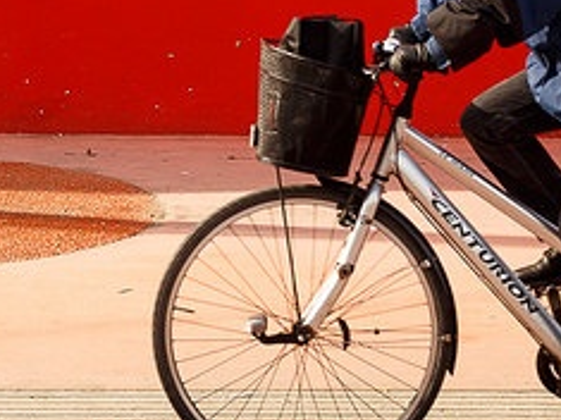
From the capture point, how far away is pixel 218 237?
12.1m

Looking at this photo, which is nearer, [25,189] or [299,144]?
[299,144]

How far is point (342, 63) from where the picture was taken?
38.2ft

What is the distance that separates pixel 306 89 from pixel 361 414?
147 cm

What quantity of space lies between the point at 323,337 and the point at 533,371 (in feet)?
9.96

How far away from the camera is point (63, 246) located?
1937 cm

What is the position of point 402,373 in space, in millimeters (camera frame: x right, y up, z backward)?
(318, -427, -12510)

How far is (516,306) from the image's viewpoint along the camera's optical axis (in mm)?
12236

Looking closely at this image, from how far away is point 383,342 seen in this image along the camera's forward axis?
12.5 m

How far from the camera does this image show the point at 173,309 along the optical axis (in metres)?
12.2

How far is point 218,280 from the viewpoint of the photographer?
12769 millimetres

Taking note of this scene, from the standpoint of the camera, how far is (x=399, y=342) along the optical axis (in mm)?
12375

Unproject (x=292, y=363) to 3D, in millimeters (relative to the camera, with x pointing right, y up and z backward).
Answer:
(33, -430, -13374)

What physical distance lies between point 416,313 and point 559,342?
1.24ft

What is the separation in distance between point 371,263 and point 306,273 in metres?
2.28

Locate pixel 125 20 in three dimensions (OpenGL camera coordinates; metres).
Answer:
(-0.83, 1.01, -25.47)

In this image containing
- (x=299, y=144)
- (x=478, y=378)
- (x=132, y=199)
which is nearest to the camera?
(x=299, y=144)

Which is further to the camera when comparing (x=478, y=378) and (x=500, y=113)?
(x=478, y=378)

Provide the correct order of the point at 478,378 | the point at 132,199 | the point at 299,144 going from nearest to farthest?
the point at 299,144 → the point at 478,378 → the point at 132,199

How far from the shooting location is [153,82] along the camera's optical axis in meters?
25.6

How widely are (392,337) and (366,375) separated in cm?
23

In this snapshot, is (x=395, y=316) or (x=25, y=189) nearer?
(x=395, y=316)

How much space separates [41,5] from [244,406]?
1288 centimetres
